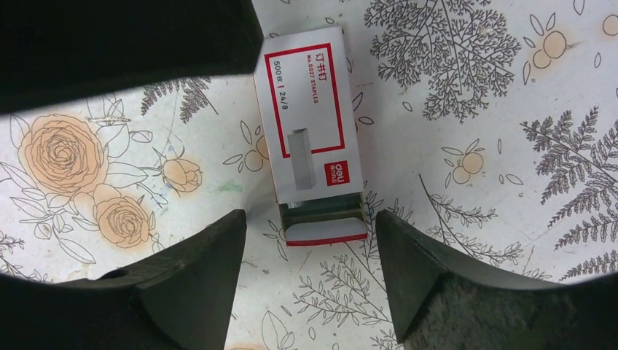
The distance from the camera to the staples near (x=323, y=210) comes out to 148 mm.
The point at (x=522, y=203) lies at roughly 150 mm from the camera.
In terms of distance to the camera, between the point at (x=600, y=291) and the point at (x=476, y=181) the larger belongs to the point at (x=476, y=181).
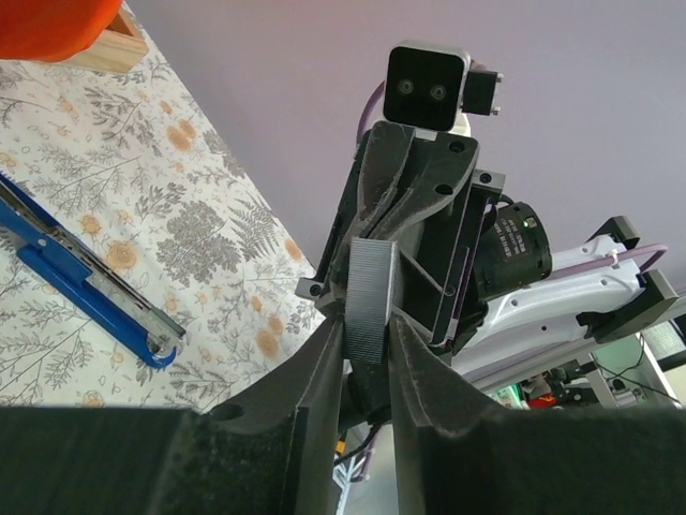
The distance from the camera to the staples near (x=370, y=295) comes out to 134 mm.
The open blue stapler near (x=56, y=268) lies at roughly 383 mm from the camera.
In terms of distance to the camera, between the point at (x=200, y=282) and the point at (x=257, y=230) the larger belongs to the point at (x=257, y=230).
